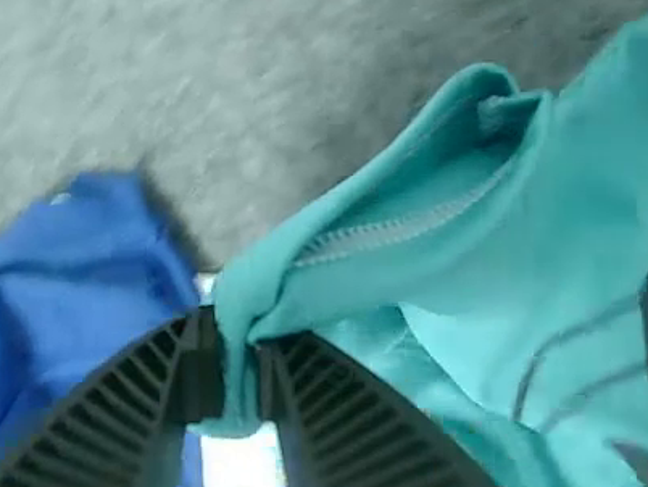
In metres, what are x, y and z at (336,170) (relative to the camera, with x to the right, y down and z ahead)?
(0.005, -0.029, 0.288)

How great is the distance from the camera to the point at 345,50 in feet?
0.94

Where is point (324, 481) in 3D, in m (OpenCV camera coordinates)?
(0.000, 0.030, 0.093)

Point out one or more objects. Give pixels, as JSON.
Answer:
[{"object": "teal shirt", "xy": [566, 250]}]

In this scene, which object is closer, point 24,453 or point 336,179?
point 24,453

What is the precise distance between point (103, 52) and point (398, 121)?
0.447 ft

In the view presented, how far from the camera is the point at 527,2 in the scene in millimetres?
269

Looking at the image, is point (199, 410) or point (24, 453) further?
point (199, 410)

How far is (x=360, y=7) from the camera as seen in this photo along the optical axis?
11.19 inches

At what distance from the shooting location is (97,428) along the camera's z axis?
3.88 inches

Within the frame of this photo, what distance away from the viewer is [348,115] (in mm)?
286

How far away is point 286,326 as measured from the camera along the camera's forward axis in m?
0.13

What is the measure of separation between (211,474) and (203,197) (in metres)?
0.11

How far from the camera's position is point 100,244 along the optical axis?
0.29 metres

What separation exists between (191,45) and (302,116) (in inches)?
2.34

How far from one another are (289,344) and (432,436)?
35mm

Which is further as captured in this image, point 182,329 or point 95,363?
point 95,363

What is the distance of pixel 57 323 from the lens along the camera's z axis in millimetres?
282
